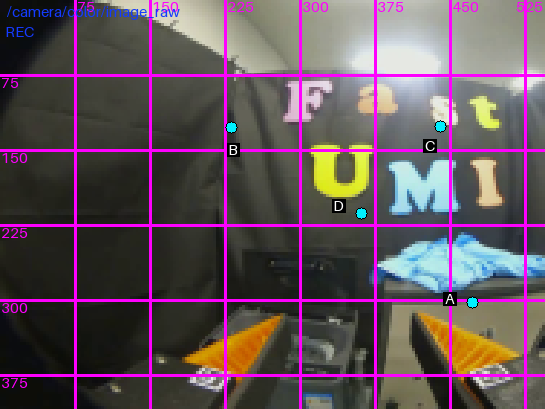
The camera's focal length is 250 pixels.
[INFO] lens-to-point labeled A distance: 11.5in.
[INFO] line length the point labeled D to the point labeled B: 34.5in.
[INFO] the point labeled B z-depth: 52.8in.
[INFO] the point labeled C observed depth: 42.6in.
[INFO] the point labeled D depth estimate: 46.1in.
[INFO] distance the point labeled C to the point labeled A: 47.2in.
